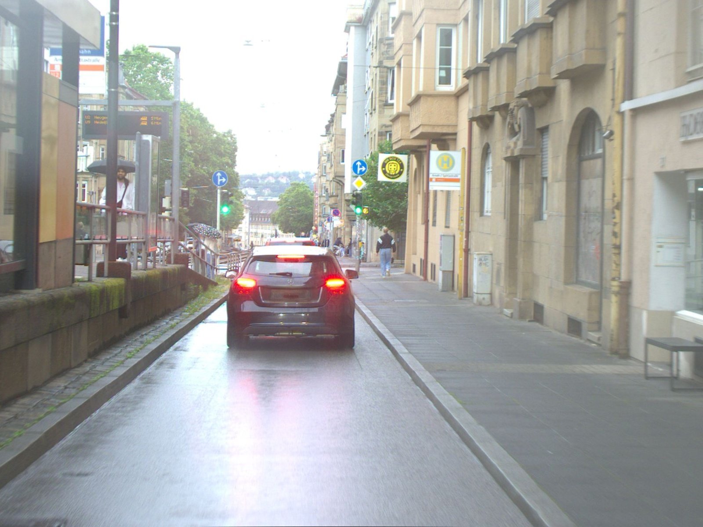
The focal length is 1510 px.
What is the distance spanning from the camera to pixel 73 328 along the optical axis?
1401 centimetres

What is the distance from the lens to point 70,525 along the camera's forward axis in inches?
319

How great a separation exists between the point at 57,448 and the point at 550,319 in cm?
1628

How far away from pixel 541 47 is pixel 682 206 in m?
7.85

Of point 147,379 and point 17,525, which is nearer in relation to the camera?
point 17,525

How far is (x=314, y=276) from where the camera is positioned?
65.8ft

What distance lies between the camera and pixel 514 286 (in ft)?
100

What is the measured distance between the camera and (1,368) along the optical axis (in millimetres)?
11283

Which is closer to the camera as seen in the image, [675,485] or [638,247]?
[675,485]

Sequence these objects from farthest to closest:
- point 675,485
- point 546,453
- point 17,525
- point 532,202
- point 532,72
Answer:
point 532,202 > point 532,72 > point 546,453 > point 675,485 > point 17,525

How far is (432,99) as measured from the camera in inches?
1579

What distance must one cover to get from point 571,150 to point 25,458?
50.8 feet

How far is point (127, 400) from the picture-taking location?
14.1m

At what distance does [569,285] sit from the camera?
77.7ft

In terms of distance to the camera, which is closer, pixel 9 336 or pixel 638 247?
pixel 9 336

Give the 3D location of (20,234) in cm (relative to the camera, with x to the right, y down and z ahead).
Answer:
(-301, -26, 1366)

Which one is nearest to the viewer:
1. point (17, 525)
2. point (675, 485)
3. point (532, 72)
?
point (17, 525)

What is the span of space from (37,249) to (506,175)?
834 inches

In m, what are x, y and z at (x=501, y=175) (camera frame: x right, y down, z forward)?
(3.38, -1.98, 34.12)

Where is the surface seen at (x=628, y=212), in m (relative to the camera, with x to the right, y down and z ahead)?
(3.48, -0.63, 18.99)

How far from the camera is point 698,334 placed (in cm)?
1583

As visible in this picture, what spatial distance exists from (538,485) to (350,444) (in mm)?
2682

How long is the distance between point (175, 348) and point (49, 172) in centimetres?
646
